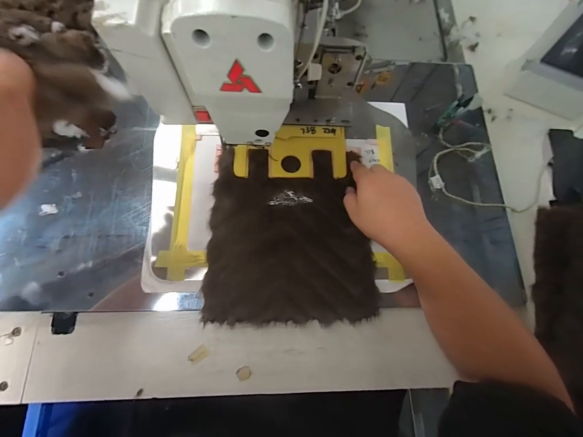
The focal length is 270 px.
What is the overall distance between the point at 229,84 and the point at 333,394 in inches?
16.03

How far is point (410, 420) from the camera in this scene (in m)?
0.349

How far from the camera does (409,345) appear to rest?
0.401 metres

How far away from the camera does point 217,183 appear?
0.418 meters

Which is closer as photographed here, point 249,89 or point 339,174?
point 249,89

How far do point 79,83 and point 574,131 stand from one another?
0.794 metres

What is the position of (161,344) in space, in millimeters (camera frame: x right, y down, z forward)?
(-191, 185, 390)

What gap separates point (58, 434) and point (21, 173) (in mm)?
468

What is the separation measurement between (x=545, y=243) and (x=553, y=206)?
77 mm

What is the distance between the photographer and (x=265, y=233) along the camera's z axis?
39.5 centimetres

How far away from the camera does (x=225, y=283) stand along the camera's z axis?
0.376m

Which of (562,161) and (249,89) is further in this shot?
(562,161)

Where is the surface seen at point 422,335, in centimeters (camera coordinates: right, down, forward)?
(20.2, 18.1, 40.9)

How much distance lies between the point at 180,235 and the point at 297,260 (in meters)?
0.181

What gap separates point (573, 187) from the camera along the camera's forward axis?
0.451m

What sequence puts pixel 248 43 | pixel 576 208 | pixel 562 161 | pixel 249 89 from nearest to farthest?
pixel 248 43 → pixel 249 89 → pixel 576 208 → pixel 562 161

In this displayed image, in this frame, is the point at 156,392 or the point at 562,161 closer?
the point at 156,392

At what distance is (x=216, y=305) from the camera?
37.2 centimetres

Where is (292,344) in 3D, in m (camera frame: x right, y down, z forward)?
(0.001, 0.190, 0.400)

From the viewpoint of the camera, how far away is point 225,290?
0.374 meters

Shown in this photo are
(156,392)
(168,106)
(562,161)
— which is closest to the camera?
(168,106)

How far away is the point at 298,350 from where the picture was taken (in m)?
0.397

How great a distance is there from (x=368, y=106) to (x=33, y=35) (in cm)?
56.1
